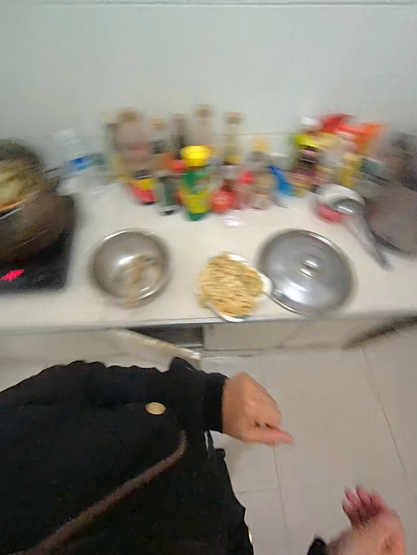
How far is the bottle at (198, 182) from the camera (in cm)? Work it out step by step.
Opposite edges: (196, 145), (195, 221)
Physical span: about 24.0 cm
Span in pixels = sqrt((196 - 195)^2 + (221 - 145)^2) = 76 px
Focal length: about 240 px
Depth = focal length * physical span / span in pixels = 240 * 24.0 / 76 = 75.8 cm
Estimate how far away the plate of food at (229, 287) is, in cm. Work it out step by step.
Opposite edges: (205, 266), (258, 307)
Physical span: about 19.1 cm
Span in pixels = sqrt((258 - 205)^2 + (307 - 266)^2) = 67 px
Depth = focal length * physical span / span in pixels = 240 * 19.1 / 67 = 68.4 cm
